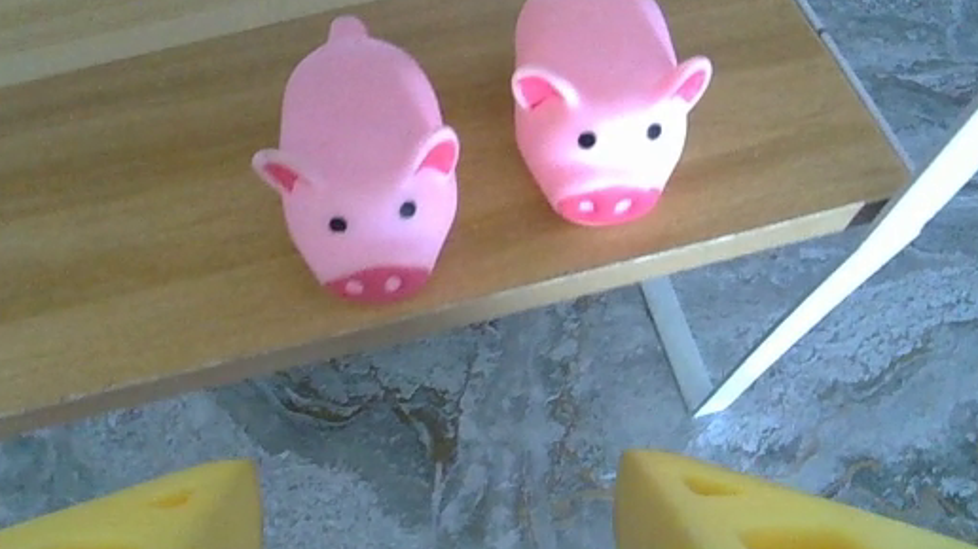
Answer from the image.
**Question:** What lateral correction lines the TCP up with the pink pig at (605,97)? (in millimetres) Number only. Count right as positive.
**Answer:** 28

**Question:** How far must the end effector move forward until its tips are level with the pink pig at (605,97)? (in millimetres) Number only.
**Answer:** 49

